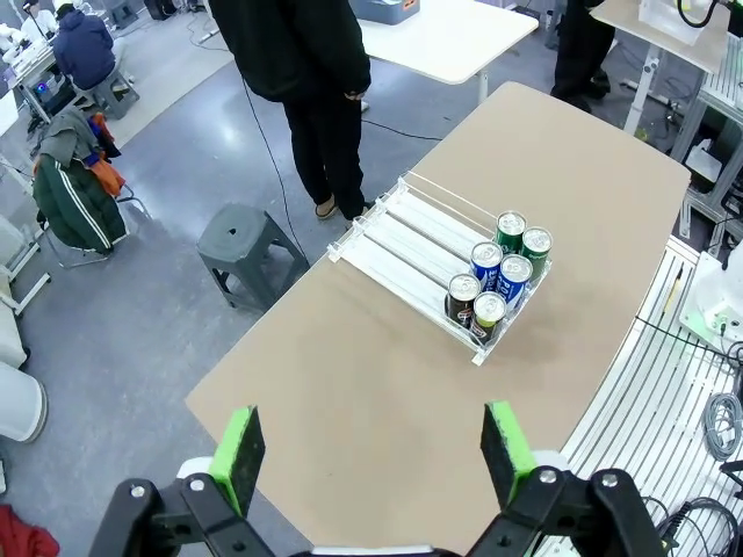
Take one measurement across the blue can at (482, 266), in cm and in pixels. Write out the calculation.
Physical size: about 4.7 cm
Edge pixels: (470, 266), (499, 266)
Apparent size = 499 - 470 = 29 px
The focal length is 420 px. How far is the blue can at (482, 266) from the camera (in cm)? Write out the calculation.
Depth = focal length * physical size / apparent size = 420 * 4.7 / 29 = 68.1 cm
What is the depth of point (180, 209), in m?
2.27
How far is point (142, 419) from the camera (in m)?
1.65
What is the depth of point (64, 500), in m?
1.45
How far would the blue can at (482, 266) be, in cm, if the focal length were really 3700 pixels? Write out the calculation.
Depth = focal length * physical size / apparent size = 3700 * 4.7 / 29 = 599.7 cm
